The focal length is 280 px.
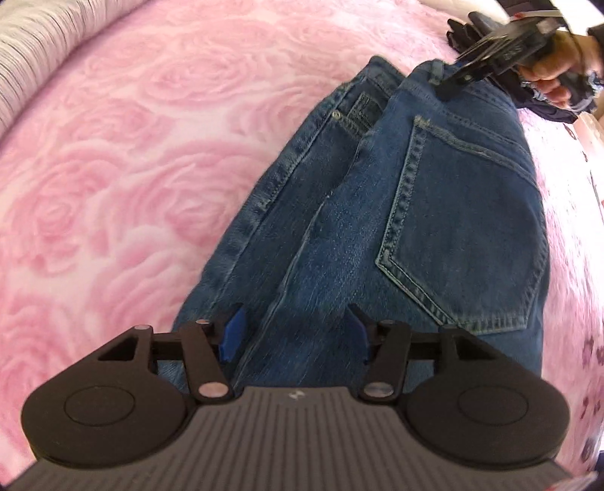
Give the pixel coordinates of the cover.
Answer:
(38, 57)

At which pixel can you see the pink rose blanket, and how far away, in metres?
[132, 170], 0.195 metres

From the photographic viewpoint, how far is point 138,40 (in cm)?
28.6

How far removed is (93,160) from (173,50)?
0.194 metres

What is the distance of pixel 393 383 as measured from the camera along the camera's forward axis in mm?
63

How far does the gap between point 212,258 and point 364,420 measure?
144 mm

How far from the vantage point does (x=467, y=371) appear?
61 mm

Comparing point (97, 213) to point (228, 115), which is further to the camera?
point (228, 115)

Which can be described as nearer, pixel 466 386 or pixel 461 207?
pixel 466 386

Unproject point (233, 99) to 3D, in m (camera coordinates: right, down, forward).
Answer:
(-0.061, -0.139, 0.240)

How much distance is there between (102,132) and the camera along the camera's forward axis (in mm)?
206

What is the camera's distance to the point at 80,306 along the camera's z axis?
150mm

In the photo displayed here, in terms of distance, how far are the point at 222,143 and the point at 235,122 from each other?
28 millimetres

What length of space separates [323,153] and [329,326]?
12.7 cm

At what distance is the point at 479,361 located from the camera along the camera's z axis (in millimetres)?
64

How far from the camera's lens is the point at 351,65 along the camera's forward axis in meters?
0.296

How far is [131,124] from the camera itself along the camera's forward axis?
0.699 ft

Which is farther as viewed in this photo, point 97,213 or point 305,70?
point 305,70

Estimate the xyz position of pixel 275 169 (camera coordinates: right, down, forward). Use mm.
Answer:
(-16, -55, 200)
